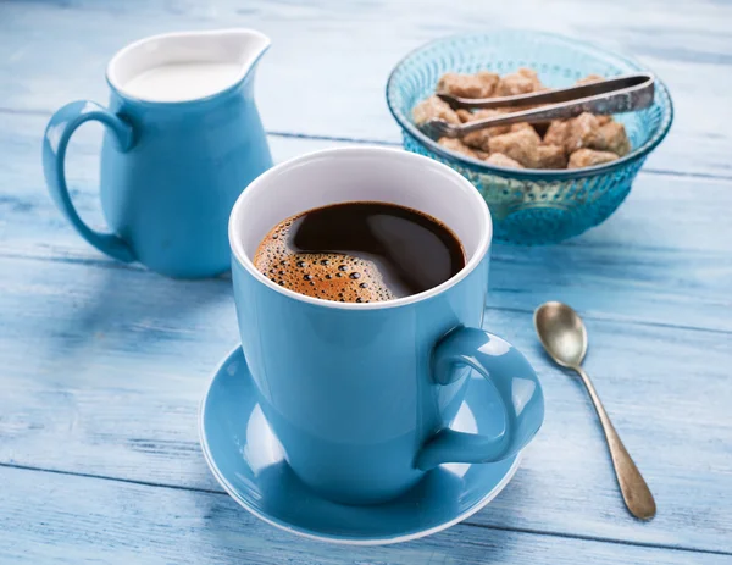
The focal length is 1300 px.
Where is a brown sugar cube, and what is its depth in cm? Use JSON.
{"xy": [467, 84], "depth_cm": 62.1}
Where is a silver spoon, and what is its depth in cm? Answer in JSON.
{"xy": [571, 356], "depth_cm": 53.7}
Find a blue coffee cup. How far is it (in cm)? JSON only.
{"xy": [373, 350], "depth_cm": 43.0}
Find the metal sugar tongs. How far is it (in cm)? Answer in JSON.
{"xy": [552, 105], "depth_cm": 58.9}
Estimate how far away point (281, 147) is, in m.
0.66
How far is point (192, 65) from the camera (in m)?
0.57
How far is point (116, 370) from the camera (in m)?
0.54
